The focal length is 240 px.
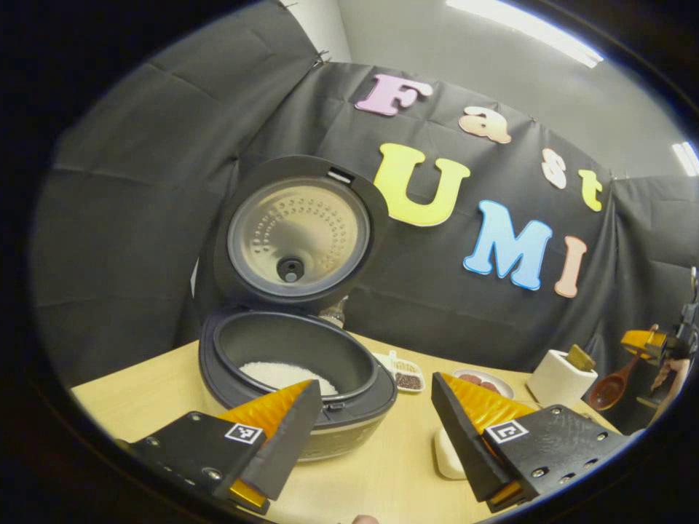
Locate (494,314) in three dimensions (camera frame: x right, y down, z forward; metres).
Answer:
(0.589, 0.242, 0.796)

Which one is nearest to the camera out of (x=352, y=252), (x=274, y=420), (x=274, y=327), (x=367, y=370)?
(x=274, y=420)

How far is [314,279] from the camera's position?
39.9cm

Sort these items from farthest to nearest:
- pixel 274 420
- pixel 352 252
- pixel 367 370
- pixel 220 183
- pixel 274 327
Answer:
pixel 220 183 → pixel 352 252 → pixel 274 327 → pixel 367 370 → pixel 274 420

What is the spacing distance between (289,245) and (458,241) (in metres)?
0.677

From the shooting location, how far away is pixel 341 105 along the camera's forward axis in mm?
825

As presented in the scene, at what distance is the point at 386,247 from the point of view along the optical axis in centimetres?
82.4

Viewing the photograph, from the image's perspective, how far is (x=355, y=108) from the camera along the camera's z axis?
82.3cm

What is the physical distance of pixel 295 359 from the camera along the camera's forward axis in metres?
0.373

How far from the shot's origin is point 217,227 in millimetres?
793

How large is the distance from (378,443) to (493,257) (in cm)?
82.9

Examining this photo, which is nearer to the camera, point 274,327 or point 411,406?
point 274,327

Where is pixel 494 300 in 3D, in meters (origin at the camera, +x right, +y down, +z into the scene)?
(0.577, 0.174, 0.795)

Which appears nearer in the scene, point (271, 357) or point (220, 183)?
point (271, 357)

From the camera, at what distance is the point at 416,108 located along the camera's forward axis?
2.655 feet

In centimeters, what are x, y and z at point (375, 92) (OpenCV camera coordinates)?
(9.1, -92.1, 82.7)

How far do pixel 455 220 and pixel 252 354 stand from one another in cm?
81.5

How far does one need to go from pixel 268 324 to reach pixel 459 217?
30.62 inches

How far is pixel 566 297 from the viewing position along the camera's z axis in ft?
2.411

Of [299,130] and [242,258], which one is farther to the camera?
[299,130]

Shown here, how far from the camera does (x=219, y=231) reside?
0.276 meters

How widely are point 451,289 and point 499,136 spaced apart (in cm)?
83.1

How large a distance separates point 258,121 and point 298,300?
887 mm
